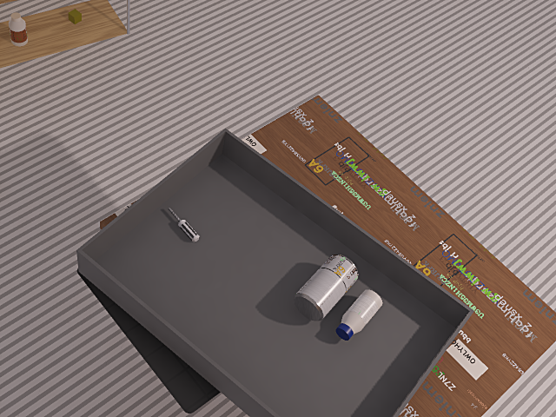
Does point <548, 197> appear deeper in the image than the bottle seen at <359, 314>? (Y/N) Y
Give me the range from the camera to point <200, 281>. about 1.41 m
Between the screwdriver seen at <186, 228> and the bottle seen at <359, 314>, how far is it? about 0.37 m
Estimate depth: the screwdriver seen at <186, 228>. about 1.46 m
Taking point <246, 201> as the reference, how far behind it is point <227, 402> in depth? about 0.42 m
